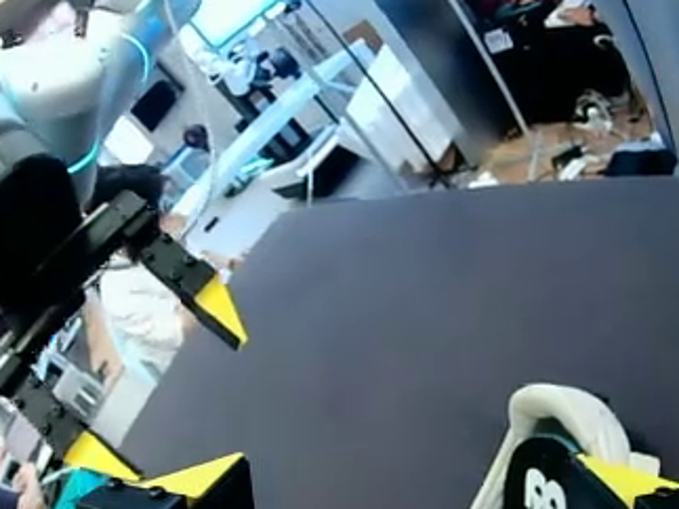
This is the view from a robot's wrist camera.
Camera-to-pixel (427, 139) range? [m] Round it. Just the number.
2.1

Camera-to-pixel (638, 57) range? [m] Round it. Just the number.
0.6

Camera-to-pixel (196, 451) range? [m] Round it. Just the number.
0.6

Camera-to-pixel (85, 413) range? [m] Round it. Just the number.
2.0

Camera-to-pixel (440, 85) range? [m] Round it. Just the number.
1.9

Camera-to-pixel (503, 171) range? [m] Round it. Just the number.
2.0

